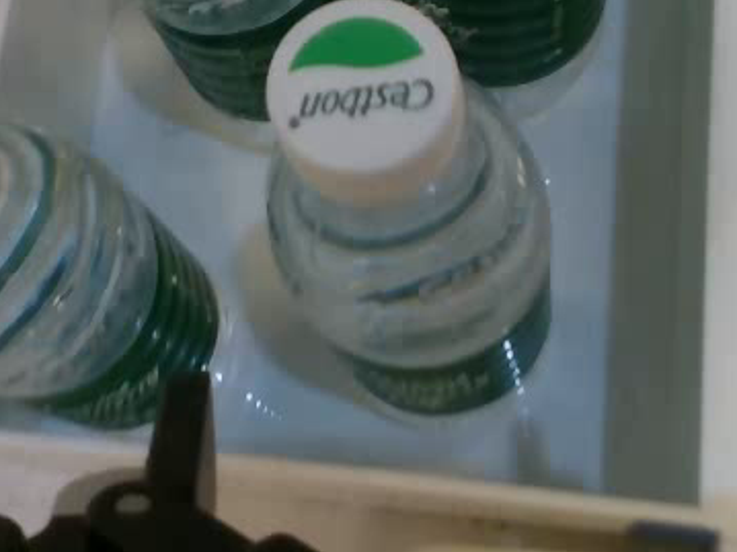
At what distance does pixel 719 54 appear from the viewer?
0.31 metres

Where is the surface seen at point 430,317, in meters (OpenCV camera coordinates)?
(0.013, 0.009, 0.263)

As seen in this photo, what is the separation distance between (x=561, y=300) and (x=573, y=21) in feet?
0.29

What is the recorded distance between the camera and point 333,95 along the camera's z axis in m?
0.20

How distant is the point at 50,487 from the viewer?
0.39 meters

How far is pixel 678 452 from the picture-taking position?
321mm

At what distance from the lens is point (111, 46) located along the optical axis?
16.62 inches

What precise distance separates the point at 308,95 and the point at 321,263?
1.97 inches

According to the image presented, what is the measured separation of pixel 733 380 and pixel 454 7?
113mm

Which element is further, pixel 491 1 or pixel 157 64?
pixel 157 64

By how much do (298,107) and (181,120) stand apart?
218 mm

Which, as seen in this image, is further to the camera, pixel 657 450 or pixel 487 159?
pixel 657 450

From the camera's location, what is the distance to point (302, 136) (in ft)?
0.66

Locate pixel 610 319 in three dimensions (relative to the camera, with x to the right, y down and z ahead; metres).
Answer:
(0.071, 0.012, 0.378)

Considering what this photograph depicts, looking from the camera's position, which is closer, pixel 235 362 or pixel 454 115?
pixel 454 115

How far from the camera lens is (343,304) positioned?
0.26 metres

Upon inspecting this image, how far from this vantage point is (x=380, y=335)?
0.27m

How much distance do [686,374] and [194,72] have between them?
0.15 meters

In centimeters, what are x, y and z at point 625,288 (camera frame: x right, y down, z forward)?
(7.6, 0.3, 37.9)

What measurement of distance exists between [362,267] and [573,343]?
15.2 cm

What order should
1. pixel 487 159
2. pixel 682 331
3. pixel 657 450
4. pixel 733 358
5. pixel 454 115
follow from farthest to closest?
pixel 657 450 → pixel 682 331 → pixel 733 358 → pixel 487 159 → pixel 454 115

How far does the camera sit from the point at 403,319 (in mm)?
262

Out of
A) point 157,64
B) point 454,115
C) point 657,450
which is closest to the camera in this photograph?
point 454,115
